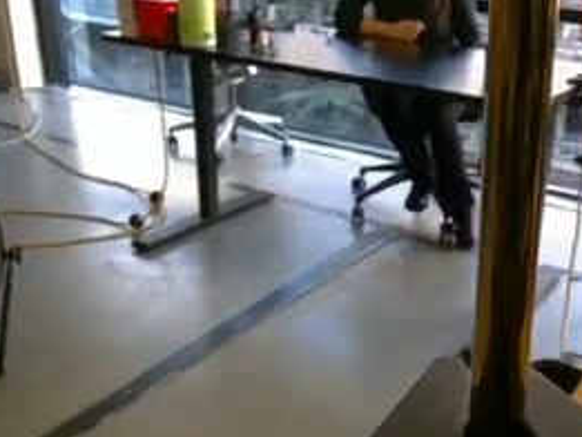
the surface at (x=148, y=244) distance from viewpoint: 281 centimetres
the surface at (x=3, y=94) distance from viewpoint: 478 centimetres
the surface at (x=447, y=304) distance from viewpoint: 241 centimetres
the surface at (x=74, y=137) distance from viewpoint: 405 centimetres
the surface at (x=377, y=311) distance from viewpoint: 237 centimetres
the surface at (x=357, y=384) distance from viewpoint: 200 centimetres
